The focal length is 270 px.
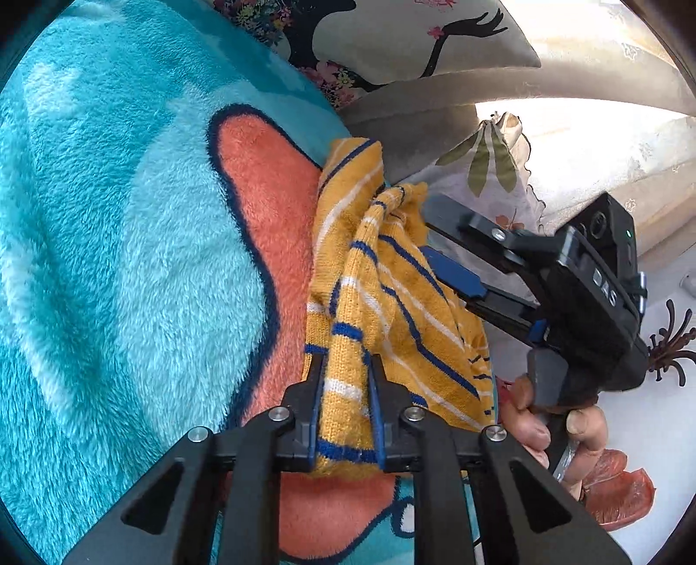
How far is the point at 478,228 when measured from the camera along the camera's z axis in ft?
0.38

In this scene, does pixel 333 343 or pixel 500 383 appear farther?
pixel 500 383

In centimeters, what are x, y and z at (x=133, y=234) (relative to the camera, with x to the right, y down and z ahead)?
(-7.7, -2.1, 7.3)

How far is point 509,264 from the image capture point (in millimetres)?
112

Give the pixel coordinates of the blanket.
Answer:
(109, 244)

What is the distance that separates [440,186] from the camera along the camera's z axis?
361 mm

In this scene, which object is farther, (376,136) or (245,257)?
(376,136)

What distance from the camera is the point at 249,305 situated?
110mm

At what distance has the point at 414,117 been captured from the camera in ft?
1.05

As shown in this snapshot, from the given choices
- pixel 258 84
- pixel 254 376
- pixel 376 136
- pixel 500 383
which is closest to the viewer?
pixel 254 376

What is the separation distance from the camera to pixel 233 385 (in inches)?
3.58

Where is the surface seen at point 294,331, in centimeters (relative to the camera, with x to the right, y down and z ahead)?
(-2.5, 2.0, 12.8)

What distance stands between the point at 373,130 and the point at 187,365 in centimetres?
40.0

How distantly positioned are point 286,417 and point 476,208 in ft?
1.29

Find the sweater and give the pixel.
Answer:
[391,287]

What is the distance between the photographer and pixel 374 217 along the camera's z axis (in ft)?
0.45

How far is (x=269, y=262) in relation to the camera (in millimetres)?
129

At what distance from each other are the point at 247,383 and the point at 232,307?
0.03m

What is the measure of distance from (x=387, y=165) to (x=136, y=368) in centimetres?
41.0
